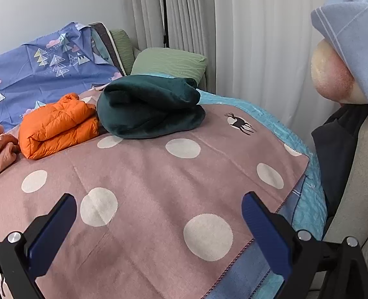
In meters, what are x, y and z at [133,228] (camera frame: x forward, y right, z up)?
(0.252, -0.067, -0.111)

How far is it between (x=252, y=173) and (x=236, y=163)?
0.118 feet

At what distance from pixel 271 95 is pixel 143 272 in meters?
0.835

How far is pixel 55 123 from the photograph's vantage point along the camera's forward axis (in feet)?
1.321

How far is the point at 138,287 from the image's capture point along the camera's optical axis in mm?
190

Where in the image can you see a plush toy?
(332, 80)

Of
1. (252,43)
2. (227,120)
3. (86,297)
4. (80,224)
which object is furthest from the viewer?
(252,43)

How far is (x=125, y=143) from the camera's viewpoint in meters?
0.410

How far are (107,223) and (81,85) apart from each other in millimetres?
1026

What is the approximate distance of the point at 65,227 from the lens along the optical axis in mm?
85

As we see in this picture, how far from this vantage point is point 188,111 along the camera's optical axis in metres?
0.426

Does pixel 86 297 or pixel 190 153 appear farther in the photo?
pixel 190 153

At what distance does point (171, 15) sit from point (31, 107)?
0.986 meters

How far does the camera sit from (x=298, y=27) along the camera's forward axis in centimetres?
53.8

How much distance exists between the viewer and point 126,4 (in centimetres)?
119.1

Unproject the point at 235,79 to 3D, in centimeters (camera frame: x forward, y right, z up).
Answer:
(91.9, 26.3, 34.5)

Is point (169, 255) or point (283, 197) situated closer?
point (169, 255)

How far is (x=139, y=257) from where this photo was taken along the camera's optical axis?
0.723ft
